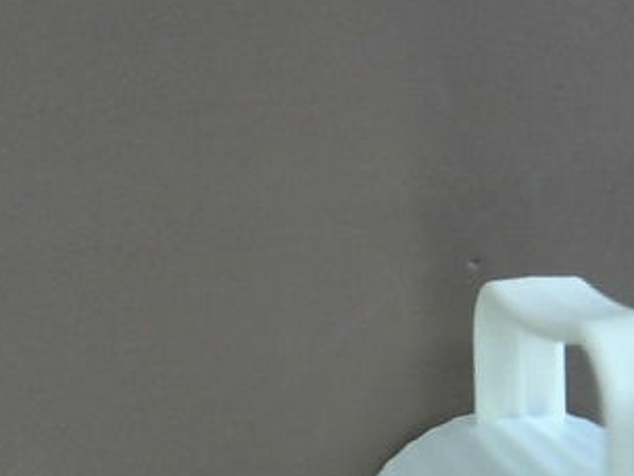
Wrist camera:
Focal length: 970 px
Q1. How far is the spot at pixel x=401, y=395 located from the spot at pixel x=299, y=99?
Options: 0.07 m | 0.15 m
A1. 0.07 m

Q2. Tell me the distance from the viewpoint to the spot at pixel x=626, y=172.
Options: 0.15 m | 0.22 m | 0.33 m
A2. 0.22 m

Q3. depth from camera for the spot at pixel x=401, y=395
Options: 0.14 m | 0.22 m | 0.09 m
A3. 0.22 m

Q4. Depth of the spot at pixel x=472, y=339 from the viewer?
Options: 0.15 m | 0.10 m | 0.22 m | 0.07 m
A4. 0.22 m

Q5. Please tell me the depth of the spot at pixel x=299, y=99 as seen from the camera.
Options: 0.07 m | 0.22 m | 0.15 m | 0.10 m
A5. 0.22 m

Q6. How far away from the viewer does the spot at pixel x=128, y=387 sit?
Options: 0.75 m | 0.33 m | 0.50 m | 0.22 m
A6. 0.22 m

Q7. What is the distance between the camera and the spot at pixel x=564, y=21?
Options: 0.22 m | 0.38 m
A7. 0.22 m

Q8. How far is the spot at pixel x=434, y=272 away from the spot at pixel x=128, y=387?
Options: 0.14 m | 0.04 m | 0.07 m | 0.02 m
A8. 0.07 m

